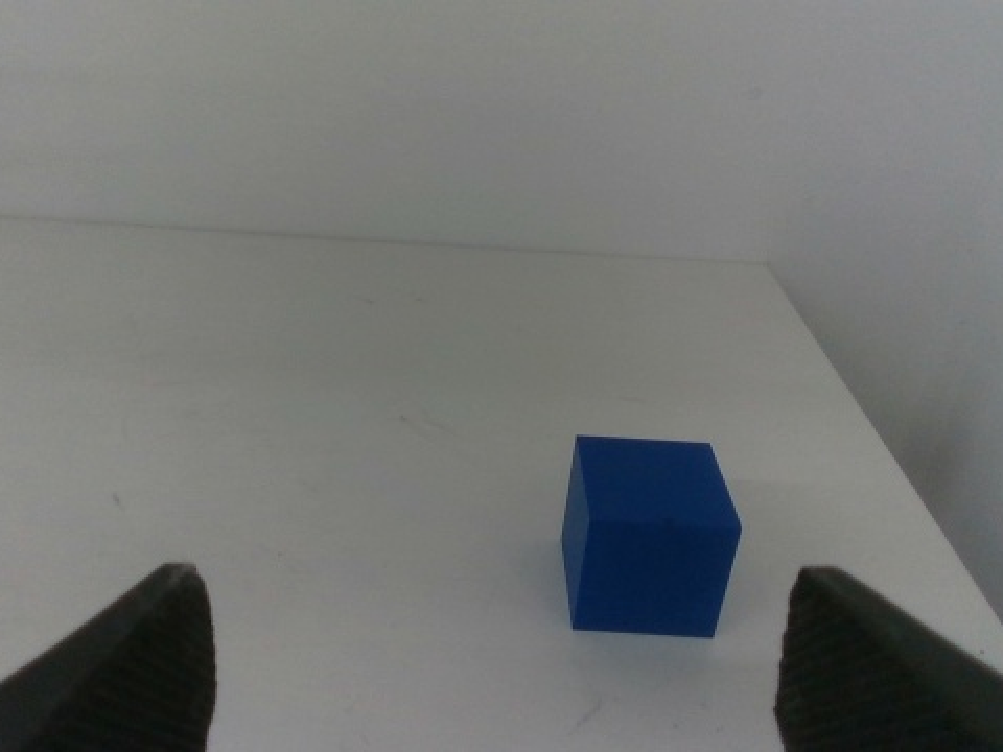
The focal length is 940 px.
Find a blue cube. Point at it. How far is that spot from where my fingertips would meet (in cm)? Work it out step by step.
Where the fingertips would meet: pixel (506, 626), depth ~ 11.9 cm
Blue cube: pixel (650, 531), depth ~ 31.5 cm
Forward = object depth - fingertip depth = 31.5 - 11.9 = 19.6 cm
Right of the fingertips ~ 5.9 cm
Down from the fingertips ~ 2.1 cm
Total distance = sqrt(forward**2 + right**2 + down**2) = sqrt(19.6**2 + 5.9**2 + 2.1**2) = 20.6 cm
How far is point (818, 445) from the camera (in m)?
0.465
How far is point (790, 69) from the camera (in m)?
0.596
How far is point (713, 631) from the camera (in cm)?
34.1
